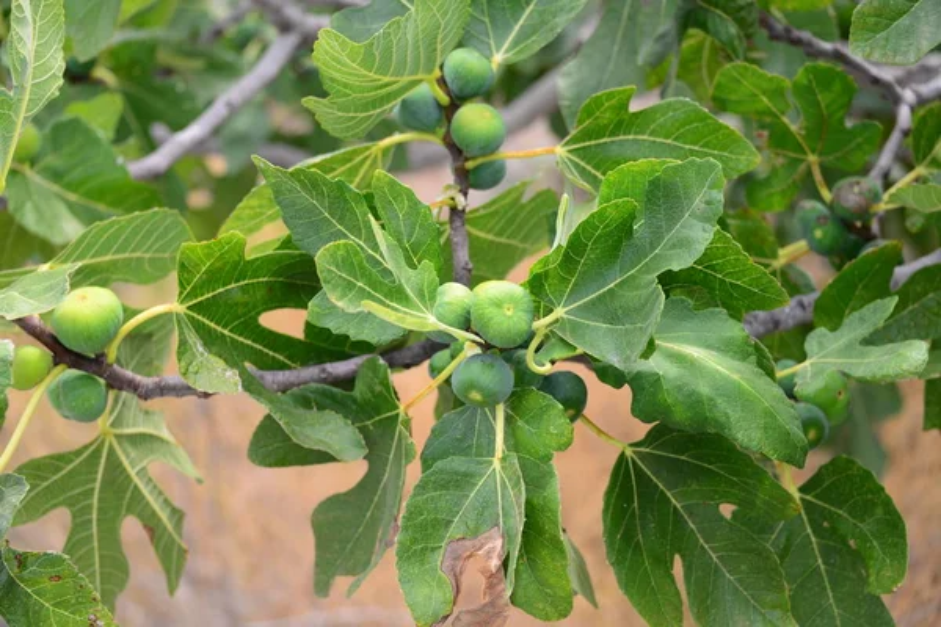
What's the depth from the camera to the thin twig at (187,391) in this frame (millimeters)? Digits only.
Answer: 853
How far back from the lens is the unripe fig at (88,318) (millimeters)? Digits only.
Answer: 820
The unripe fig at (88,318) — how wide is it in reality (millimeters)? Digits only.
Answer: 37
